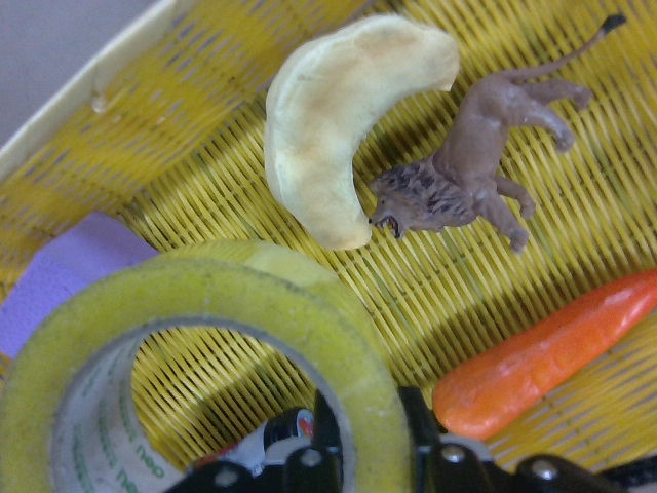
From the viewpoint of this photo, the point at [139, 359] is 29 cm away.
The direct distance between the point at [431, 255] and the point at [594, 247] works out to 9 cm.
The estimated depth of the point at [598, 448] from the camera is 23 cm.
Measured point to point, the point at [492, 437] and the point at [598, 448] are 5 cm apart.
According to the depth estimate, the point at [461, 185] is 23 cm from the camera.
